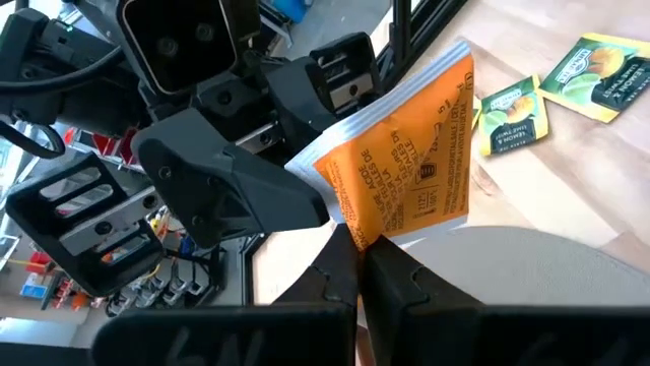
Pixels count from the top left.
Q: Based on this photo, what's the distance between the spot at x=236, y=140 and the spot at x=413, y=68?
A. 0.406 m
B. 0.203 m
A: A
Q: What's the camera's distance to the spot at x=143, y=294?
A. 4.040 m
B. 8.328 m
C. 2.814 m
D. 5.801 m
A: C
Q: Can you tell me whether the spot at x=413, y=68 or the spot at x=236, y=140 is closer to the camera?
A. the spot at x=413, y=68
B. the spot at x=236, y=140
A: B
Q: Which is farther away in this picture, the spot at x=450, y=249 or the spot at x=375, y=44?
A. the spot at x=450, y=249
B. the spot at x=375, y=44
A: B
Q: Tell me the distance between the camera and the spot at x=483, y=256.
A. 0.307 m
B. 0.148 m
A: A
Q: How far does the spot at x=17, y=61 lie from the point of view of this shot?
A. 0.345 m
B. 0.166 m
A: B
Q: Find the distance between the spot at x=143, y=294 and the spot at x=375, y=44.
A. 4.645 m
B. 3.013 m
A: B
